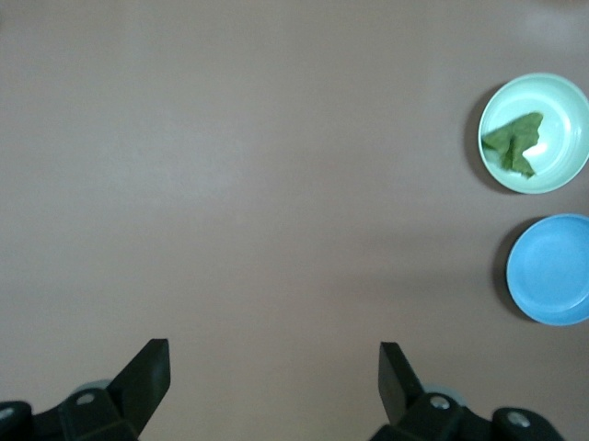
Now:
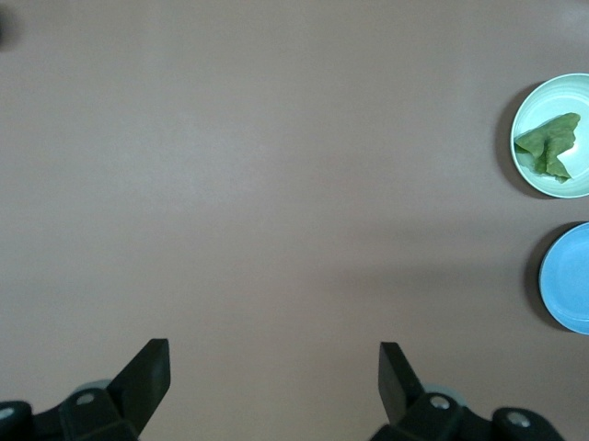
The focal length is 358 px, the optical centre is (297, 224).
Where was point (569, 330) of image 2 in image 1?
[536, 321]
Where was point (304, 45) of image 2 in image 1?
[279, 43]
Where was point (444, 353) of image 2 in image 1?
[415, 344]
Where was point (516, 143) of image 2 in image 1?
[484, 141]
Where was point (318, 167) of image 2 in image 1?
[293, 162]
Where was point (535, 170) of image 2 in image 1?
[501, 166]
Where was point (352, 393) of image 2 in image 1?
[326, 384]
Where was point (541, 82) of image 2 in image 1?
[507, 81]
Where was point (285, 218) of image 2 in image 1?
[261, 211]
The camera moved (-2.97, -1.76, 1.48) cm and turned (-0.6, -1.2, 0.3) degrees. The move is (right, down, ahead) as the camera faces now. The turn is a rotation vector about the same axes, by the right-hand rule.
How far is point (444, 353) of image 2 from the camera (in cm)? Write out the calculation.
Match in image 1: (415, 344)
Lens distortion: small
Corrected for the turn = (415, 344) rotated by (0.6, 1.2, -0.3) degrees = (424, 340)
Disparity in x = 424 - 444 = -20 px
Pixels from centre = 424 - 297 = 127 px
Depth = (focal length * move right - pixels from centre * move ahead) / disparity = (358 * (-2.97) - 127 * 1.48) / (-20) = (-1063.26 - 187.96) / (-20) = -1251.22 / (-20) = 62.6 cm
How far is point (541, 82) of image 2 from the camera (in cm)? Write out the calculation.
Match in image 1: (507, 81)
Lens distortion: small
Corrected for the turn = (507, 81) rotated by (0.6, 1.2, -0.3) degrees = (517, 74)
Disparity in x = 517 - 541 = -24 px
Pixels from centre = 517 - 297 = 220 px
Depth = (focal length * move right - pixels from centre * move ahead) / disparity = (358 * (-2.97) - 220 * 1.48) / (-24) = (-1063.26 - 325.6) / (-24) = -1388.86 / (-24) = 57.9 cm
